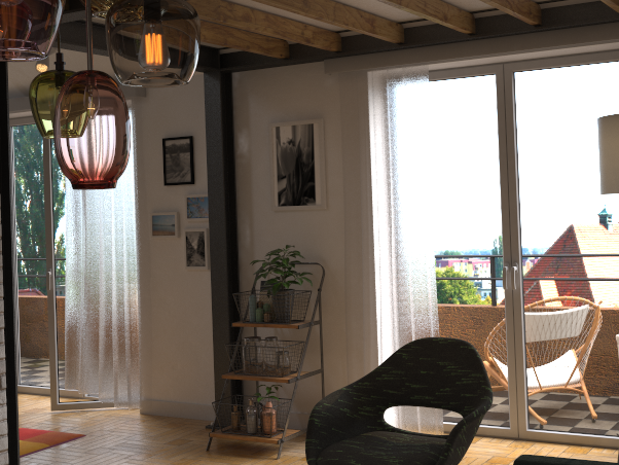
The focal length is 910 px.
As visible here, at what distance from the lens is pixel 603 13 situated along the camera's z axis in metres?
4.69

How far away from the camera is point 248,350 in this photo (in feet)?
18.5

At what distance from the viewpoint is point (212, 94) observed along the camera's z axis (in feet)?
19.8

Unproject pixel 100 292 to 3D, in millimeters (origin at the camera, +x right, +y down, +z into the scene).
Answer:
(-1506, 430, 6747)

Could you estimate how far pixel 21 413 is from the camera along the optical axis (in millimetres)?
6946

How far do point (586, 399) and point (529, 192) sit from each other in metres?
1.24

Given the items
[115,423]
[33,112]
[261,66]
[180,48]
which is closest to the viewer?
[180,48]

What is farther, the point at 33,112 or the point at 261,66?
the point at 261,66

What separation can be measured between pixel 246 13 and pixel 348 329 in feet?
6.74

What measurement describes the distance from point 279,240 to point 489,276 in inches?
55.6

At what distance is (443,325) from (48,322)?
9.82 feet

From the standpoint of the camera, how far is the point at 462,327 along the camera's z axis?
559 cm

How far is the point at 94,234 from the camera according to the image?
22.3ft

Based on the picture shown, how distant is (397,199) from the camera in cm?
545

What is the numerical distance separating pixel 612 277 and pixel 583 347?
442 mm

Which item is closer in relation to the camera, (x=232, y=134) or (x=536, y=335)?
(x=536, y=335)

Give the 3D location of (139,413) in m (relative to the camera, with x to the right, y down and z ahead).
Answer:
(-1.21, 1.29, 6.73)

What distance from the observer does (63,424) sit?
6.50m

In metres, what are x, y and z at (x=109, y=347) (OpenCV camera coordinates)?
(-1.44, 0.83, 6.78)

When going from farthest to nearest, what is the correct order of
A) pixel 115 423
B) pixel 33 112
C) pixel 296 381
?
pixel 115 423 > pixel 296 381 > pixel 33 112

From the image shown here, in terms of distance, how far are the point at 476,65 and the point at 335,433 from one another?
2595mm

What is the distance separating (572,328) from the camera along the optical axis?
5215 mm

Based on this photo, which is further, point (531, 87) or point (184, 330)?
point (184, 330)
